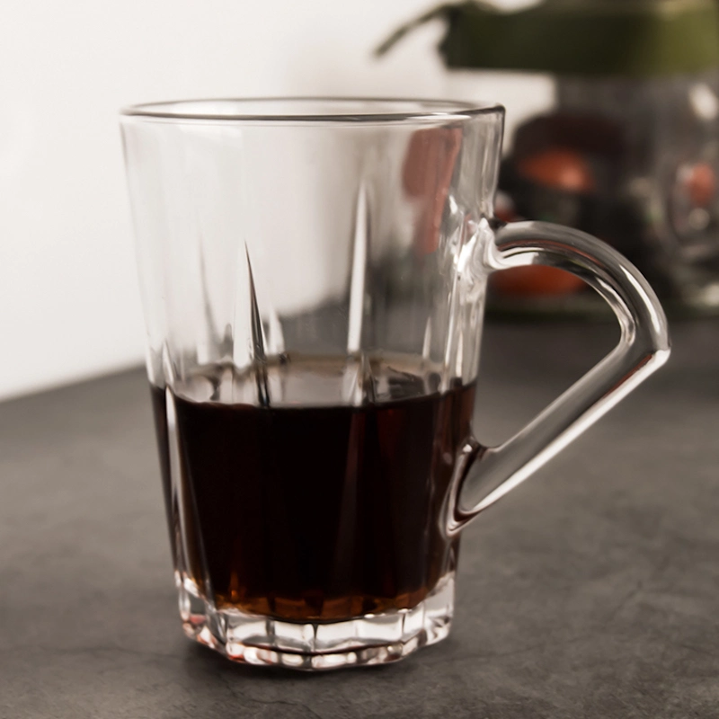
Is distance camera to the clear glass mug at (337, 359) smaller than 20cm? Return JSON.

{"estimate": false}

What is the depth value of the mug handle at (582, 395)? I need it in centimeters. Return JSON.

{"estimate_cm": 34.4}

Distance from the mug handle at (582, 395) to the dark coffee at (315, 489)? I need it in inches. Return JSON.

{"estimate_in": 2.4}

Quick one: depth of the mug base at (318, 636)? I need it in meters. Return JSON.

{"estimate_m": 0.339}

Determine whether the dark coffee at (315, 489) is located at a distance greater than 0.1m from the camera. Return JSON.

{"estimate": true}

